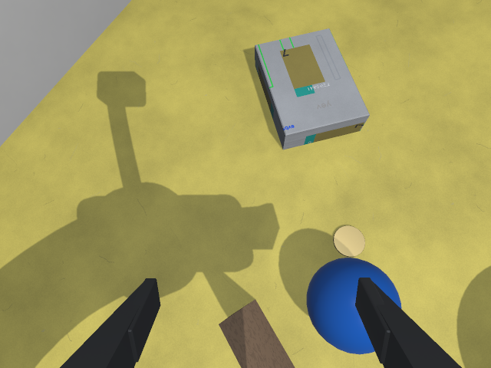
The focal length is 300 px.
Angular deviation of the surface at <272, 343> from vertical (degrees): 15 degrees
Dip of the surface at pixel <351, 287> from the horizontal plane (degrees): 23 degrees
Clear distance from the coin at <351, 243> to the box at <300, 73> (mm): 77 mm
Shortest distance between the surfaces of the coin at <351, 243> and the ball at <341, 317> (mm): 15 mm
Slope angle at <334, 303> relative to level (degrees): 36 degrees
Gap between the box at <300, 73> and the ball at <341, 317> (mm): 101 mm
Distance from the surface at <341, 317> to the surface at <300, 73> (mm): 193 mm
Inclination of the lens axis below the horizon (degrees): 69 degrees
